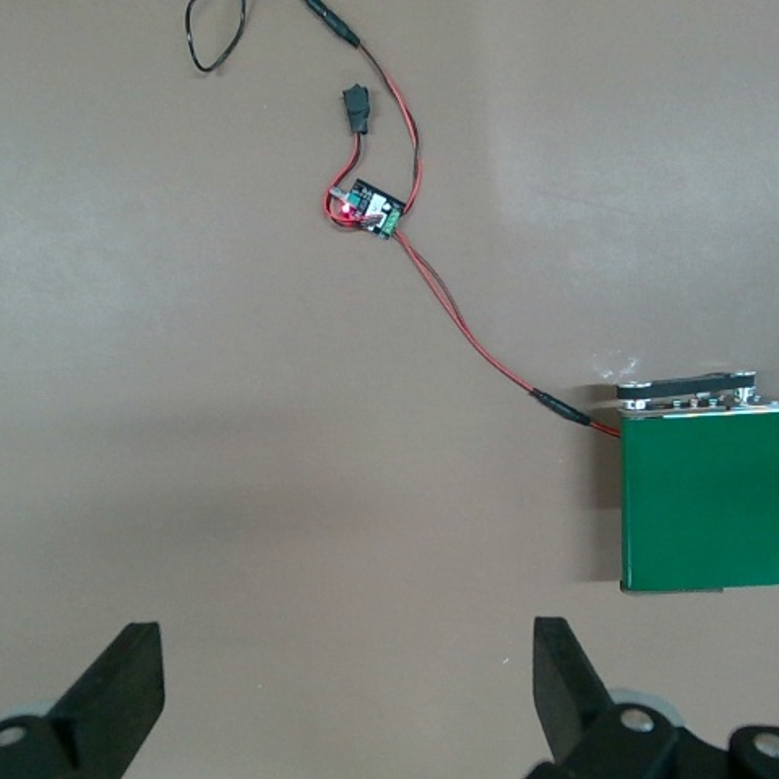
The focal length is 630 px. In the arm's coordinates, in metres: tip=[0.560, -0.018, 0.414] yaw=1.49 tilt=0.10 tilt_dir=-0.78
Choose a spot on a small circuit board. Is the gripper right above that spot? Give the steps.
Small circuit board: pixel (370, 202)
Spot straight below the gripper: (408, 390)
Gap right in the picture ≈ -0.030 m
Gap up in the picture ≈ 0.167 m
Picture right, in the arm's axes = (cos(yaw), sin(yaw)) = (cos(1.49), sin(1.49)) = (0.081, 0.997)
Picture up, in the arm's axes = (-sin(yaw), cos(yaw)) = (-0.997, 0.081)
Move = gap right × picture right + gap up × picture up = -0.030 × (0.081, 0.997) + 0.167 × (-0.997, 0.081) = (-0.169, -0.016) m
New position = tip + move = (0.560, -0.018) + (-0.169, -0.016) = (0.391, -0.034) m
Length of the move = √((-0.169)² + (-0.016)²) = 0.170 m
Lined up (within 0.02 m)? 0.170 ≥ 0.02, so no
